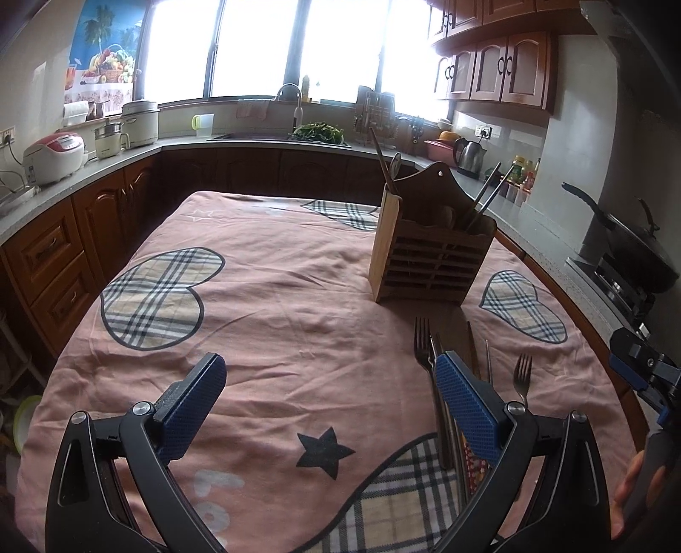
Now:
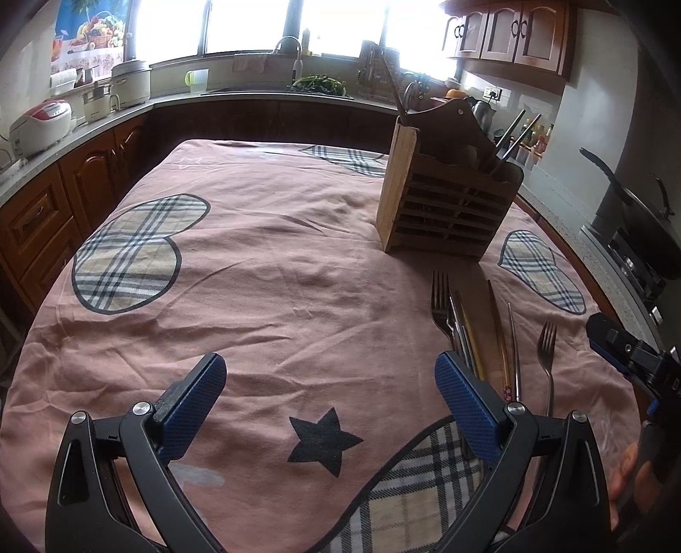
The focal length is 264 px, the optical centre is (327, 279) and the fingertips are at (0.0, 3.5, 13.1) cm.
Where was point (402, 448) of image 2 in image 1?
[387, 458]
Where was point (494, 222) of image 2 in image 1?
[472, 270]
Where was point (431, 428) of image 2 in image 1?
[412, 443]
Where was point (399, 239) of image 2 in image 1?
[387, 291]
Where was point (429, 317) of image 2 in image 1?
[412, 356]
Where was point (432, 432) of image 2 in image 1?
[412, 446]
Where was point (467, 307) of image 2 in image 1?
[446, 346]
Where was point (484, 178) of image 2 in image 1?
[460, 234]
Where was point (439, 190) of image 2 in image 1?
[420, 249]
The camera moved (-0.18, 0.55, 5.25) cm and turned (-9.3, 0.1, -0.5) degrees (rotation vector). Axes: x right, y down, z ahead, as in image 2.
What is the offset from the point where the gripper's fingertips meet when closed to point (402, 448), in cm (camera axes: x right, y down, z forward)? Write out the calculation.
Match in image 1: (387, 458)
Lens distortion: too large to triangulate
Depth ≈ 13.8 cm
Right of the camera ≈ 4.7 cm
Down from the camera ≈ 10.8 cm
From the fingertips = (right, down, depth) − fingertips = (4.7, 10.8, 13.8) − (0.0, 3.5, 13.1) = (4.7, 7.3, 0.7) cm
Between the fingers? no
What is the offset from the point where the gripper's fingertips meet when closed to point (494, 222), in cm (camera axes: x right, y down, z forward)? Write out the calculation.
Match in image 1: (472, 270)
Lens distortion: too large to triangulate
Depth ≈ 26.1 cm
Right of the camera ≈ 19.8 cm
Down from the camera ≈ -6.7 cm
From the fingertips = (right, down, depth) − fingertips = (19.8, -6.7, 26.1) − (0.0, 3.5, 13.1) = (19.8, -10.2, 13.0) cm
Between the fingers? no
